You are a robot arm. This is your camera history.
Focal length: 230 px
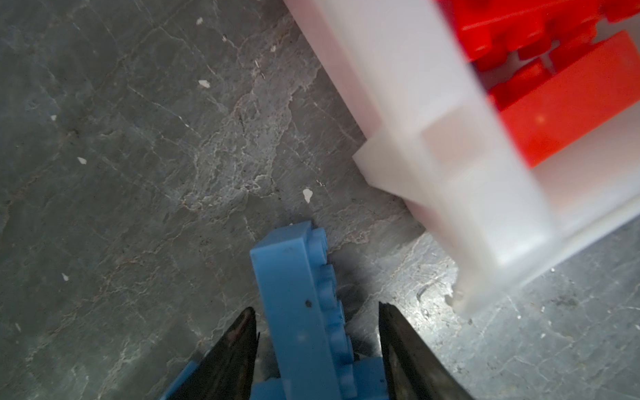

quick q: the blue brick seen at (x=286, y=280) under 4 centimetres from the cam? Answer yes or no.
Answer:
No
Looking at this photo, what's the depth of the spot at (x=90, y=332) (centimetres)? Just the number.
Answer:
12.3
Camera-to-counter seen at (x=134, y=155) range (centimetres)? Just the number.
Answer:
11.2
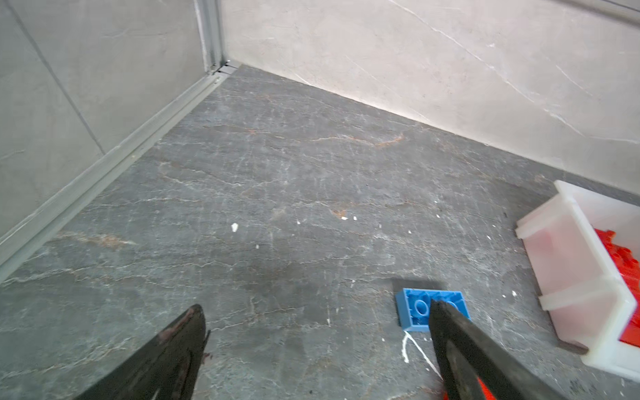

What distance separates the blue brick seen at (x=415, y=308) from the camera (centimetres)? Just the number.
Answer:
22.2
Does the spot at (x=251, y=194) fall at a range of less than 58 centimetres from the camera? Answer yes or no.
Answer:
Yes
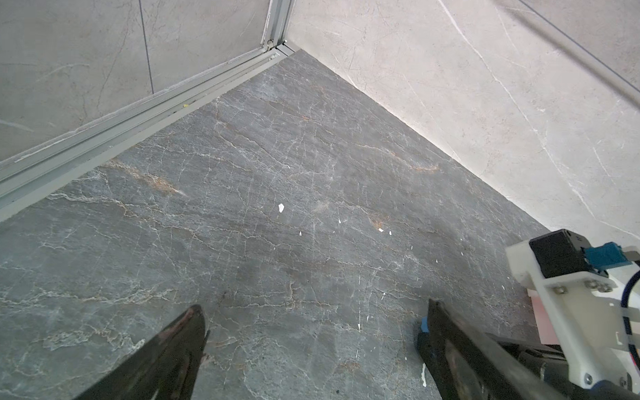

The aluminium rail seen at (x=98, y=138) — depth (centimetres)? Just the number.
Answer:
26.3
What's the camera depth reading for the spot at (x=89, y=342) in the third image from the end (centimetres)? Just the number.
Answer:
12.4
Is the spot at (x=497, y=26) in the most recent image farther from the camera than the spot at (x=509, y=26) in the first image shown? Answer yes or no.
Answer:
Yes
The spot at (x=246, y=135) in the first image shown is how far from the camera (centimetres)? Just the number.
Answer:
10.7
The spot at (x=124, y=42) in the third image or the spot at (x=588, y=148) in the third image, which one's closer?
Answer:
spot at (x=124, y=42) in the third image
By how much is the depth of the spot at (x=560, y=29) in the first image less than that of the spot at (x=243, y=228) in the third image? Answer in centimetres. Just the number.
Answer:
15.4
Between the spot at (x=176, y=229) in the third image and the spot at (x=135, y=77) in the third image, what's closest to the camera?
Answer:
spot at (x=176, y=229) in the third image
